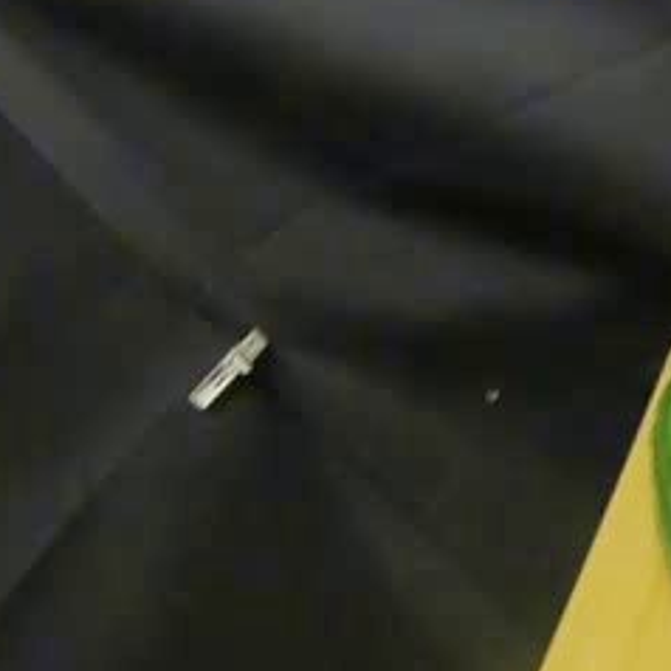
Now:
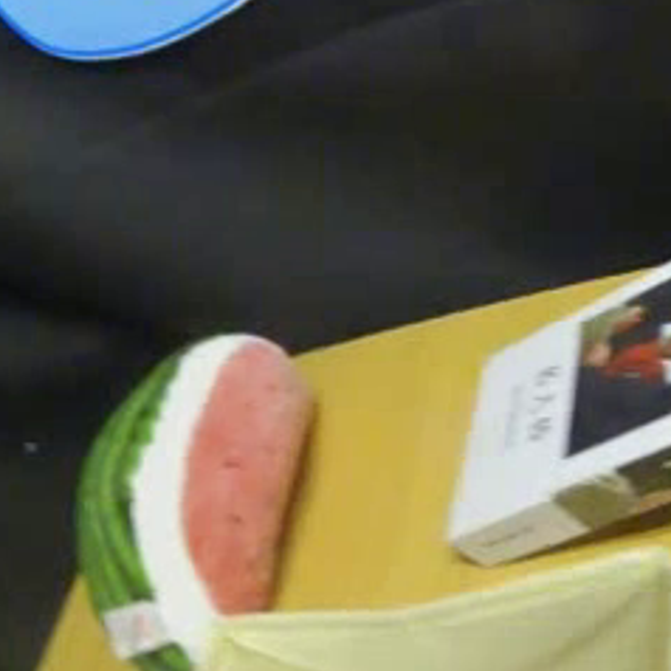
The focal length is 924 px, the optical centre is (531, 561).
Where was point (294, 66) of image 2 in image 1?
out of view
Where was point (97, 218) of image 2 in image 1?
[618, 146]
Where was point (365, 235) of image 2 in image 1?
out of view
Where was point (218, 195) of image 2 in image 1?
out of view
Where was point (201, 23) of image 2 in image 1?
out of view
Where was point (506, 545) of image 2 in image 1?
out of view
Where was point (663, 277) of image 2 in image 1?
out of view
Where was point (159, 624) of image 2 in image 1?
out of view
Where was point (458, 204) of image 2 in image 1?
out of view
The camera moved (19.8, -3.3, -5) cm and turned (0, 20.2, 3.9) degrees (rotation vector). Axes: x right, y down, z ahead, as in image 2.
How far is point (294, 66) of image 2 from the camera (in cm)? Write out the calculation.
In image 1: out of view, so can't triangulate
Depth ≈ 63.2 cm
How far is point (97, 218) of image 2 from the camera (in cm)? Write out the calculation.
In image 1: (618, 146)
Lens distortion: too large to triangulate
Depth ≈ 72.5 cm
